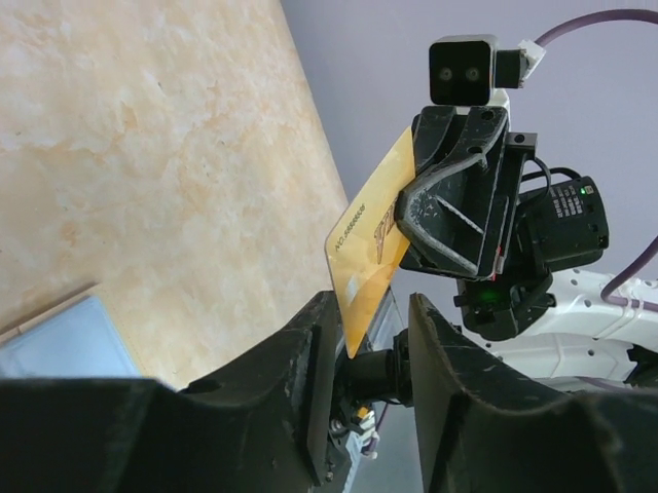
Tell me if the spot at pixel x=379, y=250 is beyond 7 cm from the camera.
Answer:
Yes
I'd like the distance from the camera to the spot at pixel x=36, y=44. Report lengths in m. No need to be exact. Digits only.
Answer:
0.29
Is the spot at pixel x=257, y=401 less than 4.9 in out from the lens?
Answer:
Yes
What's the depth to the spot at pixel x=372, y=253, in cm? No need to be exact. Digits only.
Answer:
17
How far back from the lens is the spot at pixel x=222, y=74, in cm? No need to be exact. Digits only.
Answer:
49
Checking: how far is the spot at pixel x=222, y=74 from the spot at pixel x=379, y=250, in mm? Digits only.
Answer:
390
